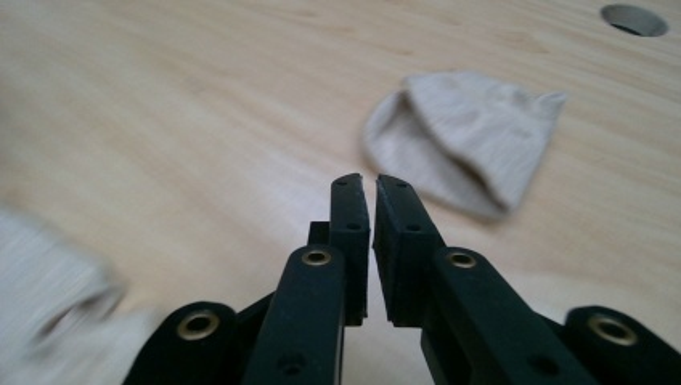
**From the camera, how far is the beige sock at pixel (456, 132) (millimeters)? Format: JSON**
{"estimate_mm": 172}

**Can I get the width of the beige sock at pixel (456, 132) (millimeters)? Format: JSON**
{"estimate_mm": 87}

